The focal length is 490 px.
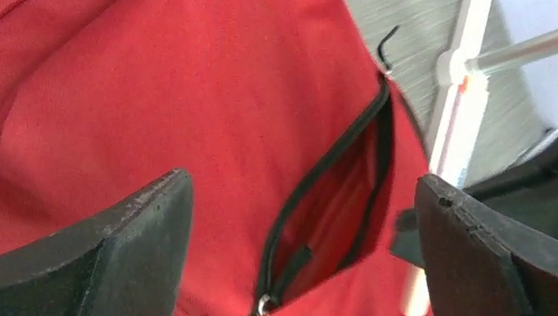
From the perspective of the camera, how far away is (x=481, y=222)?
0.096 m

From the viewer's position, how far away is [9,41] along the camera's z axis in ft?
0.742

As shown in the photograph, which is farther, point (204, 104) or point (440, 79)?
point (440, 79)

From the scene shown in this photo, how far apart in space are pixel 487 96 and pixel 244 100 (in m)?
0.426

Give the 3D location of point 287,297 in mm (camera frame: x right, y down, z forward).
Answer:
(5, 74, 267)

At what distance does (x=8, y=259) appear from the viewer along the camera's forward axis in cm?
8.3

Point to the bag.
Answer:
(127,39)

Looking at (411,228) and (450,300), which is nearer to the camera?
(450,300)

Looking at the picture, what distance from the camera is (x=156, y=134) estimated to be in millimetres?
239

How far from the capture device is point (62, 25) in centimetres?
23.8

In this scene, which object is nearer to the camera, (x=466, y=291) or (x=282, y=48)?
(x=466, y=291)

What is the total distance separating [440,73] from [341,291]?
0.302m

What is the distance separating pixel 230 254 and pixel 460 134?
355 millimetres

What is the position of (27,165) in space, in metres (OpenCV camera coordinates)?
(-0.100, 0.003, 0.200)

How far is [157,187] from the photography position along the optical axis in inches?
4.92

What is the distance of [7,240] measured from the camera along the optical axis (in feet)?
0.803

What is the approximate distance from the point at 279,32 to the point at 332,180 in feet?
0.348

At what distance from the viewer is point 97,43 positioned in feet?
0.734
